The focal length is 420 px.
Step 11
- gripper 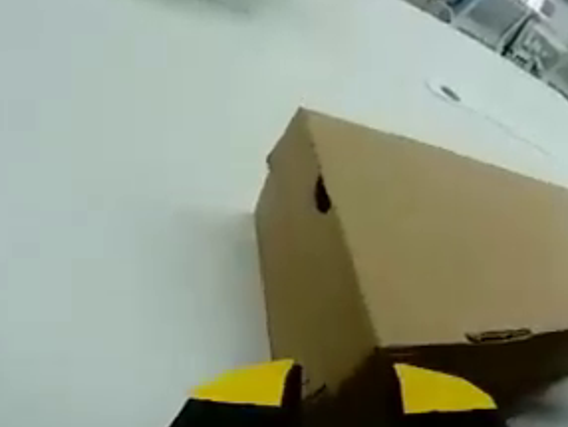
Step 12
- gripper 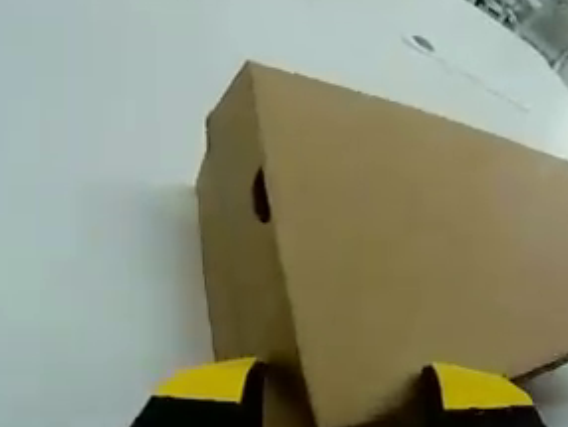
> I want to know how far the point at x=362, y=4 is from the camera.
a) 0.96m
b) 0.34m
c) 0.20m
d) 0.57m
d
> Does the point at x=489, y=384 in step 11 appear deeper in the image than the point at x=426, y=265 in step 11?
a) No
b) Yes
b
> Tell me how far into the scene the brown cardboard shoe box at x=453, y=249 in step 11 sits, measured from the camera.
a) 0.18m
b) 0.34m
a
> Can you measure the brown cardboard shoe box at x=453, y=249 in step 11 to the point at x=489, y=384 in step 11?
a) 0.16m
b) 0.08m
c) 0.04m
b
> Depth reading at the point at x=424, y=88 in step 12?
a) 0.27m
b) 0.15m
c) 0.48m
c
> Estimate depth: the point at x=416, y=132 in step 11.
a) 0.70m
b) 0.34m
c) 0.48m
c
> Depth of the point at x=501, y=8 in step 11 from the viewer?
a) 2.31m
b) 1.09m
a
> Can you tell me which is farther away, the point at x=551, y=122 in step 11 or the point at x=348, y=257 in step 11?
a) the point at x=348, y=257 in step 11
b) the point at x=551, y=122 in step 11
b
